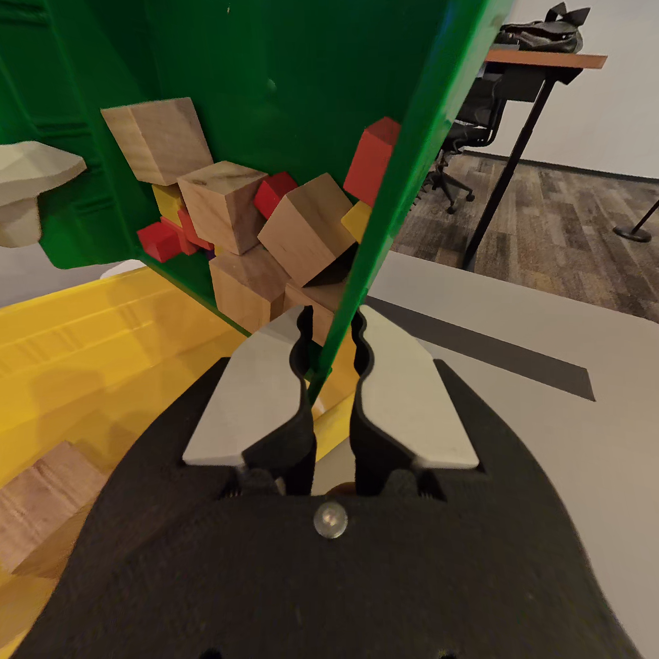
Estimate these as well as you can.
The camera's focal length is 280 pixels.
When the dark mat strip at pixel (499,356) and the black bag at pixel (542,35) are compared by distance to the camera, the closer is the dark mat strip.
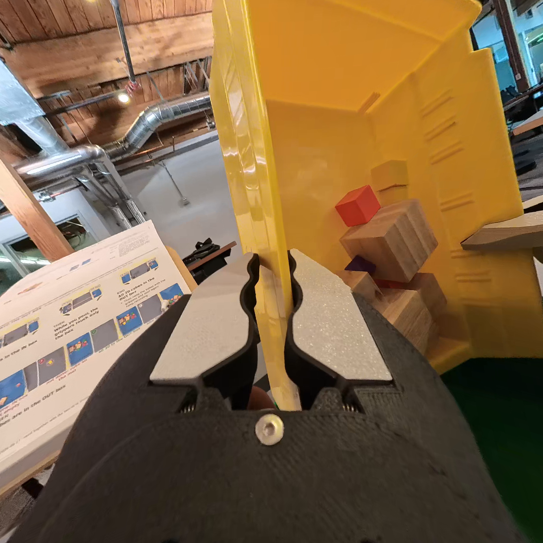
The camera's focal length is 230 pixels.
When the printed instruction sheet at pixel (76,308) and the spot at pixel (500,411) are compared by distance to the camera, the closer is the spot at pixel (500,411).
